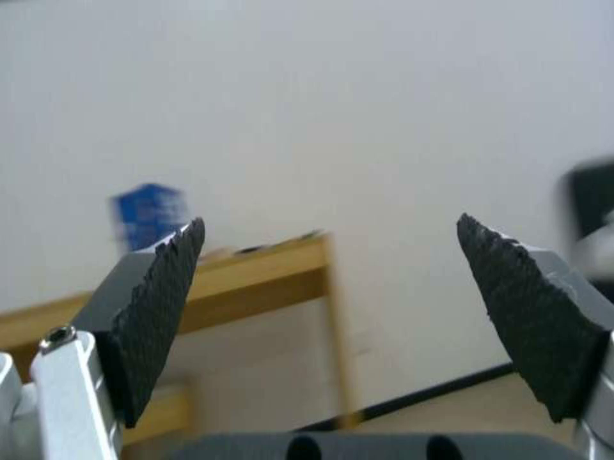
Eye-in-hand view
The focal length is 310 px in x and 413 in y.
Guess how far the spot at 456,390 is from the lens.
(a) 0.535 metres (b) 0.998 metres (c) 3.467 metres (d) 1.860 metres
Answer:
(d)
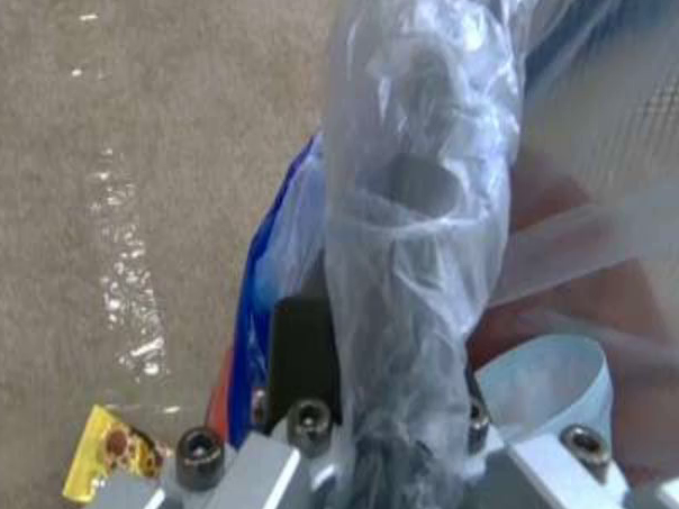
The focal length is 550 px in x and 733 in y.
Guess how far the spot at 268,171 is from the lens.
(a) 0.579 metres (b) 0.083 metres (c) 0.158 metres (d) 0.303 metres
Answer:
(a)
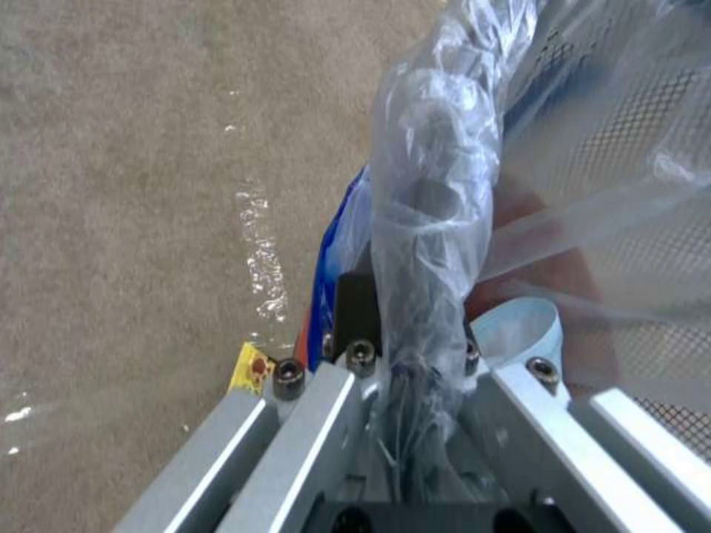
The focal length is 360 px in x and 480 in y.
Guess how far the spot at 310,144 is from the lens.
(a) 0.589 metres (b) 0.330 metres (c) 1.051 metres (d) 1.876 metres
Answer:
(a)
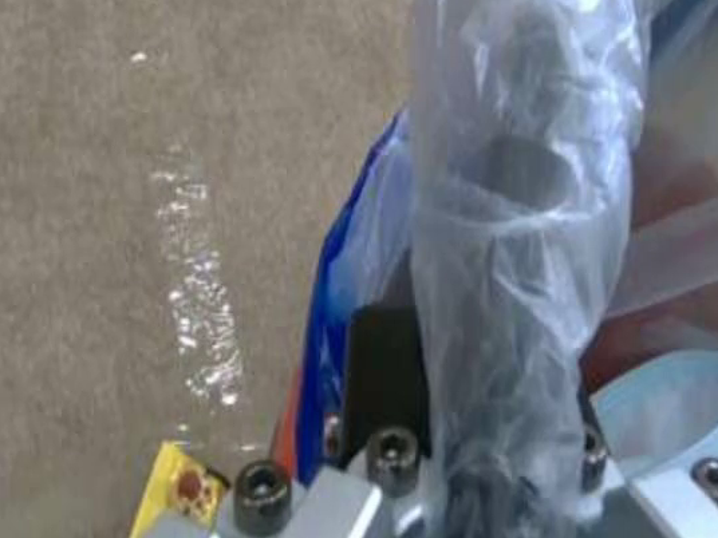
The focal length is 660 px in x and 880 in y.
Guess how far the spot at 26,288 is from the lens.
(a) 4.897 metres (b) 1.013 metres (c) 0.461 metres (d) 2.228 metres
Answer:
(c)
